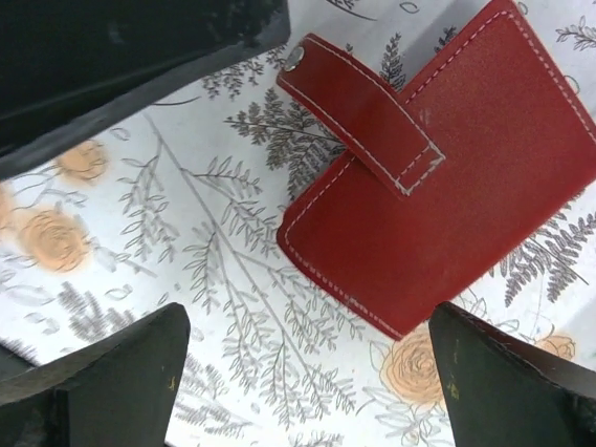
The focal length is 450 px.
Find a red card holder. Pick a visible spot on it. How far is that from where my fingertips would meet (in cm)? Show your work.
Where the fingertips would meet: at (308, 312), depth ≈ 14.9 cm
Red card holder: at (449, 178), depth ≈ 15.1 cm
Ahead = object depth − fingertip depth = 15.1 − 14.9 = 0.2 cm
Right of the fingertips ≈ 4.7 cm
Down from the fingertips ≈ -4.4 cm
Straight-line distance = √(ahead² + right² + down²) = √(0.2² + 4.7² + (-4.4)²) = 6.4 cm
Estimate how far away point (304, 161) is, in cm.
18.1
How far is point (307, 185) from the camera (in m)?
0.184
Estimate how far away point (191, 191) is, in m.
0.186
